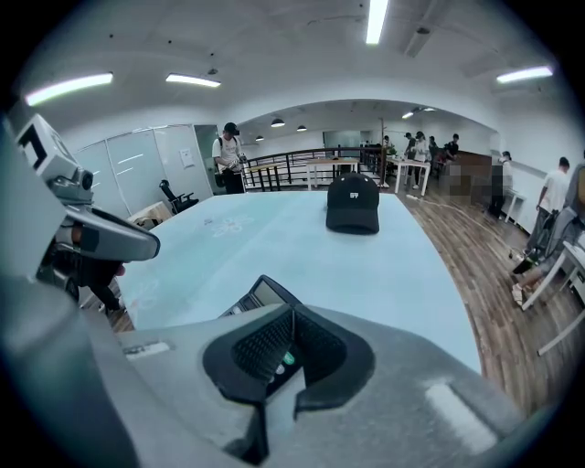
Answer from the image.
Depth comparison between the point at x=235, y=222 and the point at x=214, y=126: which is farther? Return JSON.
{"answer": "point at x=214, y=126"}

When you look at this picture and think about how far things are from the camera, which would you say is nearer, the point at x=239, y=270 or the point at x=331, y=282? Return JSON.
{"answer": "point at x=331, y=282"}

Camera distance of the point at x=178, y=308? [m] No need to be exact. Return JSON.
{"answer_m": 0.19}

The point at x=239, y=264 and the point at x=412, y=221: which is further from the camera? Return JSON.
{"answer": "point at x=412, y=221"}

